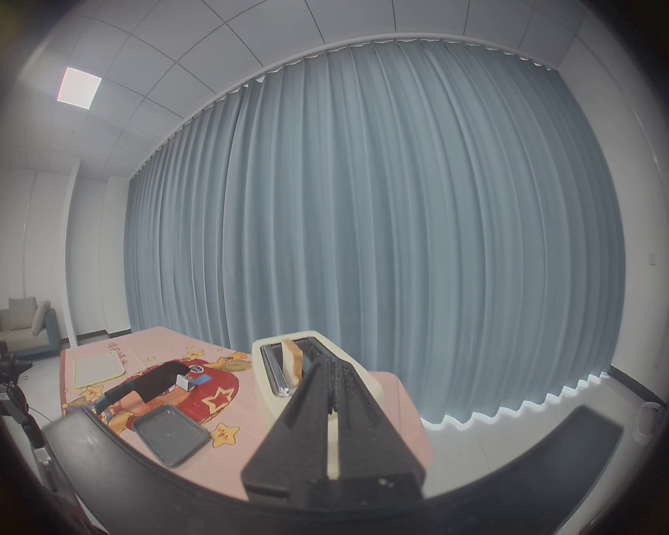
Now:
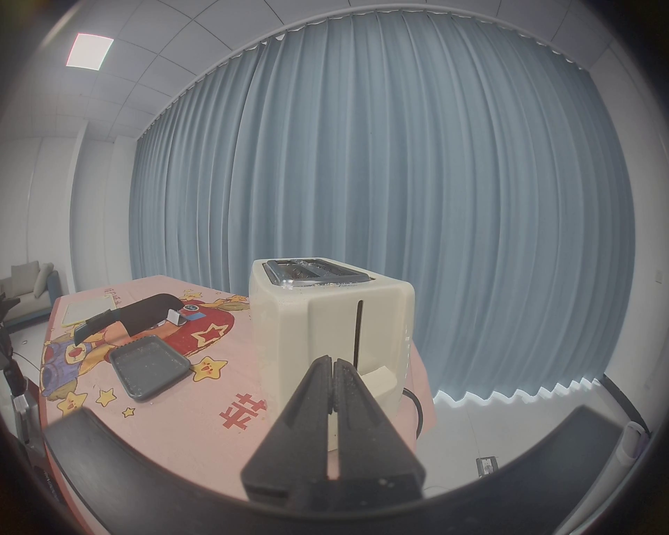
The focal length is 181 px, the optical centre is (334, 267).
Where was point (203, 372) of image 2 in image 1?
[220, 438]
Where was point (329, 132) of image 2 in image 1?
[313, 178]
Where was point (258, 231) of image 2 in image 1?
[252, 277]
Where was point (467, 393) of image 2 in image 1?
[474, 413]
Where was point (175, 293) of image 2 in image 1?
[179, 353]
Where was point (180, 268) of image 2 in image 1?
[177, 312]
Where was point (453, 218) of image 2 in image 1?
[439, 253]
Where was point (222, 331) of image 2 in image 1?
[229, 396]
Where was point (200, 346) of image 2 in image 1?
[212, 413]
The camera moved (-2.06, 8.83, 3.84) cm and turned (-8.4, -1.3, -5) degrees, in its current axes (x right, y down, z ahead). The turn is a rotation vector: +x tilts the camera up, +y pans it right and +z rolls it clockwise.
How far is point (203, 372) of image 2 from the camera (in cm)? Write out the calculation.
Same point in image 1: (220, 438)
Lens distortion: too large to triangulate
Estimated depth ≈ 20.8 cm
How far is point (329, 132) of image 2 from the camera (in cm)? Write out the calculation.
Same point in image 1: (313, 178)
Lens distortion: too large to triangulate
Estimated depth ≈ 88.2 cm
